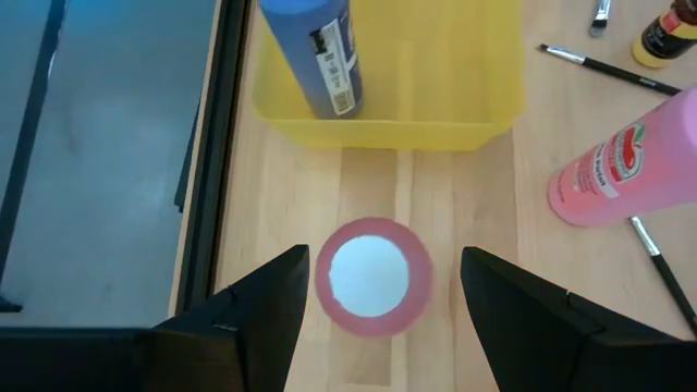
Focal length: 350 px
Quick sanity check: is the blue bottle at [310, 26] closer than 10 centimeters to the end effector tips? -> nope
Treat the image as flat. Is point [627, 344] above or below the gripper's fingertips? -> below
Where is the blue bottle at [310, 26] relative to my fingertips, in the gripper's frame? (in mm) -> 32 millimeters left, 78 millimeters up, 110 millimeters forward
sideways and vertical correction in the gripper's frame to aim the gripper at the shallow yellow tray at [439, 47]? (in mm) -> 67 millimeters right, 76 millimeters up
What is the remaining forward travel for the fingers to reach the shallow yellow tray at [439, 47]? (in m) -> 0.244 meters
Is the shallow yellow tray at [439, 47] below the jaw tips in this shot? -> nope
